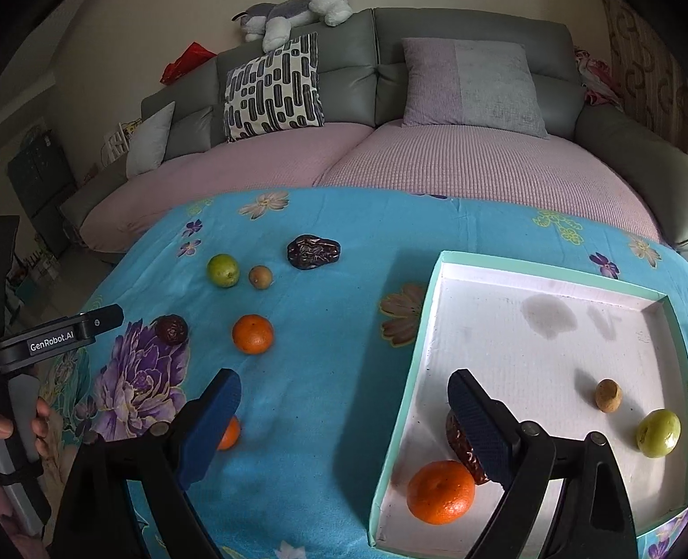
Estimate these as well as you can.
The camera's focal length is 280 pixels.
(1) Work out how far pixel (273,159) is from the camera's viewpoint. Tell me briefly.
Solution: 23.7 inches from the camera.
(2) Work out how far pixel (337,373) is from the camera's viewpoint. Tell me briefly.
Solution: 7.9 inches from the camera.
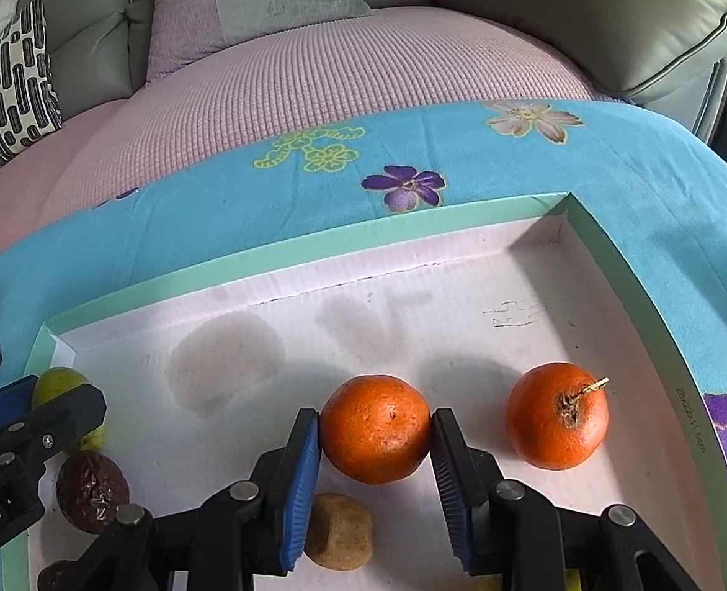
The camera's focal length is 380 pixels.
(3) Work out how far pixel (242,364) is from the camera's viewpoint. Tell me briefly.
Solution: 6.2 inches from the camera.
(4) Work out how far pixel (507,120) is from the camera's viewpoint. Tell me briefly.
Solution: 10.0 inches from the camera.
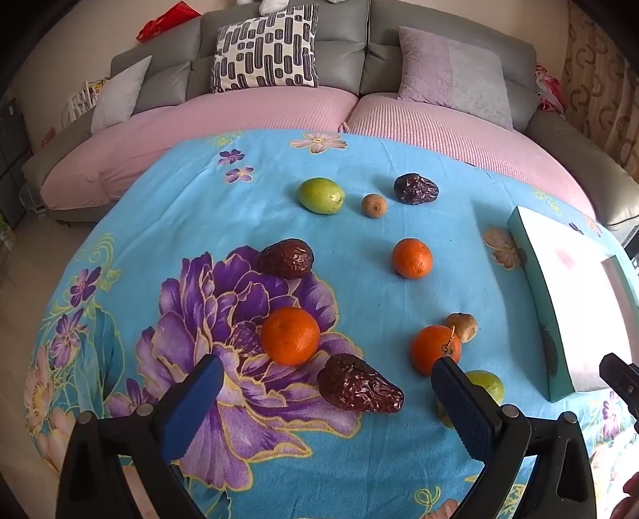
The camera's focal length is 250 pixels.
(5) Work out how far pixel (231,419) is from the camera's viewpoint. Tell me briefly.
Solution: 5.0 inches from the camera.
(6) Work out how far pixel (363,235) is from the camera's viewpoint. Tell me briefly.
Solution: 9.3 inches from the camera.
